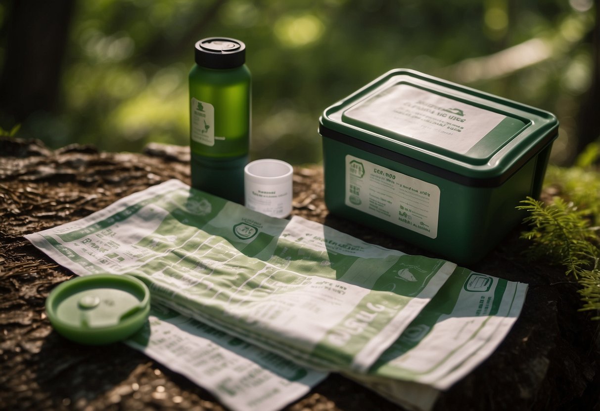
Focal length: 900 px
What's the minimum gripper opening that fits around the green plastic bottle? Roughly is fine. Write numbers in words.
three inches

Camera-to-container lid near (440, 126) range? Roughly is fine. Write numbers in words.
forty inches

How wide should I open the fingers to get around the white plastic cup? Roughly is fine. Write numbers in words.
two inches

